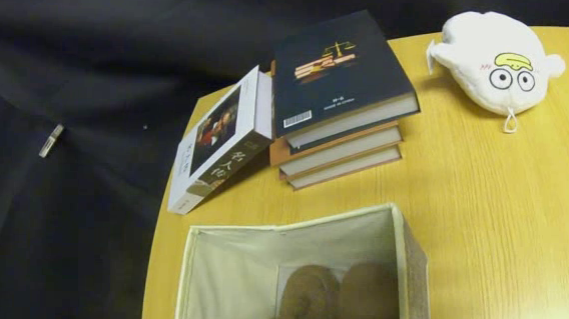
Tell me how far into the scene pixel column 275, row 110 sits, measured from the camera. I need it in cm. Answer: Its depth is about 42.7 cm.
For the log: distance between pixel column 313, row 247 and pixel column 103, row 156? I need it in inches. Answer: Roughly 37.5 in in a straight line.
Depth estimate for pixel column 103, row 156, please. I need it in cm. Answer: 98.8 cm.
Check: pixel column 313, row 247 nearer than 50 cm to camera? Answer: Yes.
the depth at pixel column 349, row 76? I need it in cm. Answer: That's 40.2 cm.
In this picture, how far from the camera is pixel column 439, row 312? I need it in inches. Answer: Somewhere near 11.3 in.
